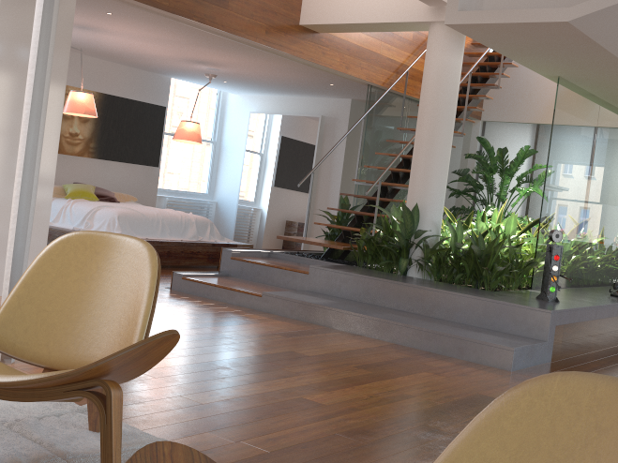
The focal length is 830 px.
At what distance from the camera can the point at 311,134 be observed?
461 inches

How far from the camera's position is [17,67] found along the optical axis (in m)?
5.58

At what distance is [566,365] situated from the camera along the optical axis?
19.2ft

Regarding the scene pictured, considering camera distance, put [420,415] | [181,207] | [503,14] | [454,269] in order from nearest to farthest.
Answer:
[420,415]
[503,14]
[454,269]
[181,207]

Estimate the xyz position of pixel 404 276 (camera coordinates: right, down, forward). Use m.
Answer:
(0.82, 0.38, 7.14)

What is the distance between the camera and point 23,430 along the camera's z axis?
2897 millimetres

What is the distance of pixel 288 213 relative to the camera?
11868 mm

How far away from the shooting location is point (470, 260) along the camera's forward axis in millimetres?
6801

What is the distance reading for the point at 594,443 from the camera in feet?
4.17

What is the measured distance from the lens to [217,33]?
7371 millimetres

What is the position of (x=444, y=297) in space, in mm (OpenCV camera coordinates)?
(1024, 497, 6296)

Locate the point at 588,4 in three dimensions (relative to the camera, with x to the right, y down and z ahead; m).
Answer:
(1.76, -1.44, 5.23)

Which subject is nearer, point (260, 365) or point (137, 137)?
point (260, 365)

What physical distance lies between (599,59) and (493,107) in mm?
5016

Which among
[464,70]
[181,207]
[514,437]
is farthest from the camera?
[181,207]

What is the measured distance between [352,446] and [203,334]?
2.16 meters

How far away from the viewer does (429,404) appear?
4.17 meters

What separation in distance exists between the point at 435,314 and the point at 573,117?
2615 millimetres

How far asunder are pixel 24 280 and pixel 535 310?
3997 millimetres

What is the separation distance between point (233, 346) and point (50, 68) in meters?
2.00

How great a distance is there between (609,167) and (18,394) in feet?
24.9

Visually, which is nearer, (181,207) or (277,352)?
(277,352)

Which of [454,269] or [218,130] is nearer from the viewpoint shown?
[454,269]
